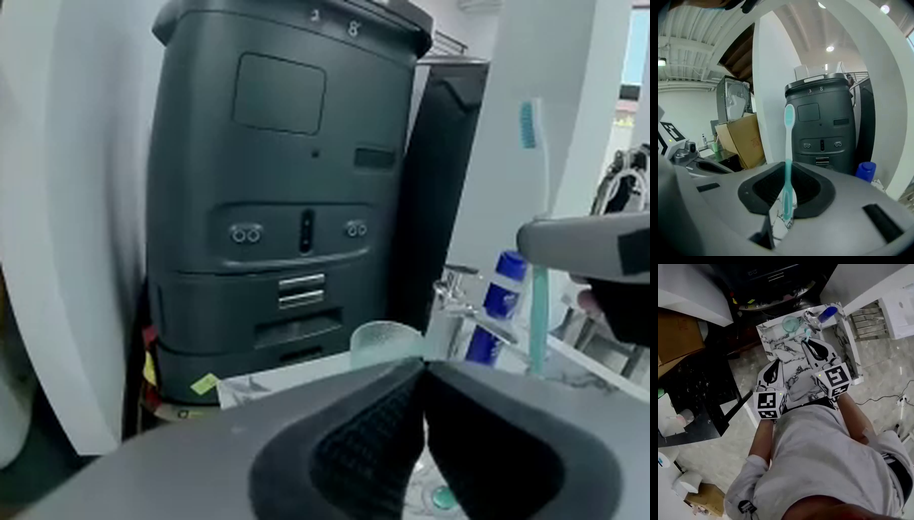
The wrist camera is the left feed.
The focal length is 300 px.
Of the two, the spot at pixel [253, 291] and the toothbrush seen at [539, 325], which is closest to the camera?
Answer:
the toothbrush seen at [539, 325]
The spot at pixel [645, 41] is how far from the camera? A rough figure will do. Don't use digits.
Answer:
two hundred thirty-five centimetres
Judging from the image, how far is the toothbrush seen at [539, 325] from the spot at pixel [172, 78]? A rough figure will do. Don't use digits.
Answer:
sixty-one centimetres
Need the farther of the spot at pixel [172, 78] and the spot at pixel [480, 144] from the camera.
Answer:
the spot at pixel [480, 144]
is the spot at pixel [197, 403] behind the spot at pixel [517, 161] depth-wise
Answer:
yep
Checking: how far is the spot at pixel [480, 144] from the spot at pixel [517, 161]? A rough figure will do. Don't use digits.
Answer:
eleven centimetres
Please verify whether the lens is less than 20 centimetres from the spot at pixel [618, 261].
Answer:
yep
